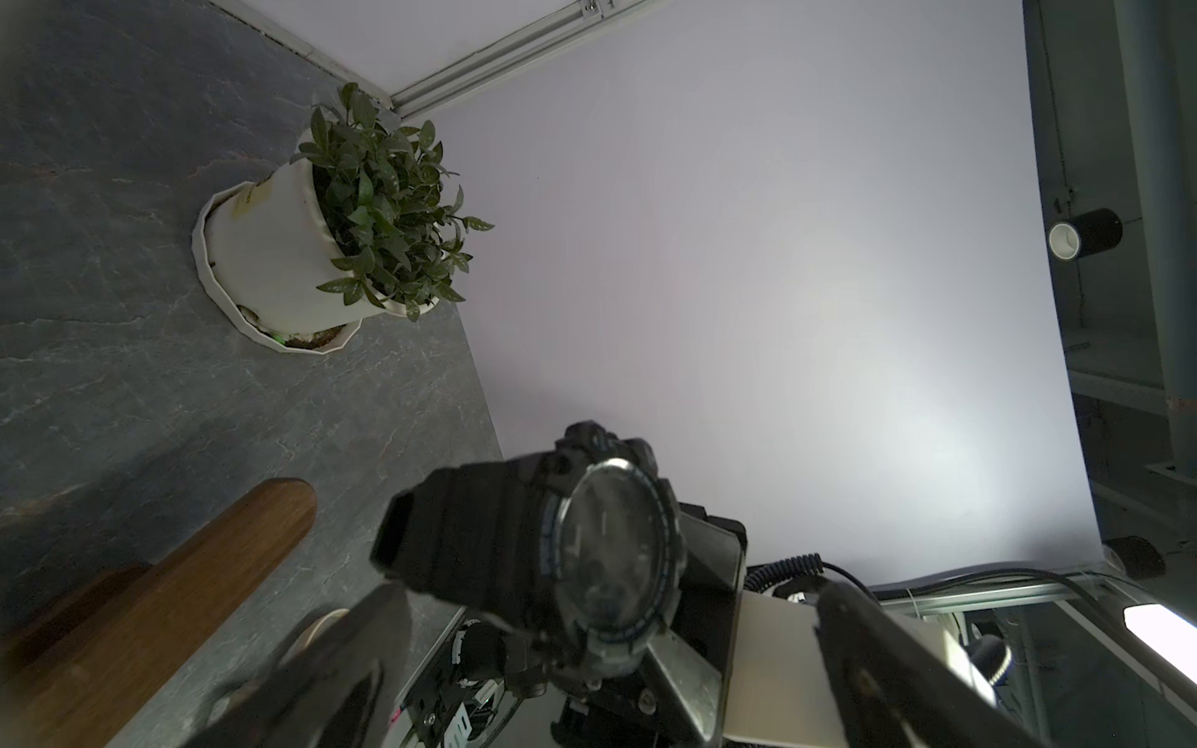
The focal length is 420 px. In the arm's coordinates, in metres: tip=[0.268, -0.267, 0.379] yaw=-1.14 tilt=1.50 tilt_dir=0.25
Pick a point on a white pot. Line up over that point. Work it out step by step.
White pot: at (272, 247)
Spot straight below the gripper: left of the image
Offset right in the image ≈ -0.064 m, ignoring height (the point only appears right of the landing spot because of the viewpoint)
Offset up in the image ≈ 0.287 m
Image right, in the arm's axes = (cos(yaw), sin(yaw)) = (cos(-1.14), sin(-1.14)) = (0.418, -0.909)
Image up, in the arm's axes = (-sin(yaw), cos(yaw)) = (0.909, 0.418)
Move = offset right × image right + offset up × image up = -0.064 × (0.418, -0.909) + 0.287 × (0.909, 0.418) = (0.234, 0.178) m
Goal = tip + move = (0.268, -0.267) + (0.234, 0.178) = (0.502, -0.089) m
Length of the move = √(0.234² + 0.178²) = 0.294 m
Lined up before moving (within 0.02 m)? 0.294 ≥ 0.02, so no
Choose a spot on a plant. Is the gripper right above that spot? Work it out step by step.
Plant: at (376, 169)
Spot straight below the gripper: left of the image
Offset right in the image ≈ -0.077 m, ignoring height (the point only appears right of the landing spot because of the viewpoint)
Offset up in the image ≈ 0.299 m
Image right, in the arm's axes = (cos(yaw), sin(yaw)) = (cos(-1.14), sin(-1.14)) = (0.418, -0.909)
Image up, in the arm's axes = (-sin(yaw), cos(yaw)) = (0.909, 0.418)
Move = offset right × image right + offset up × image up = -0.077 × (0.418, -0.909) + 0.299 × (0.909, 0.418) = (0.240, 0.195) m
Goal = tip + move = (0.268, -0.267) + (0.240, 0.195) = (0.508, -0.072) m
Length of the move = √(0.240² + 0.195²) = 0.309 m
Lined up (within 0.02 m)? 0.309 ≥ 0.02, so no
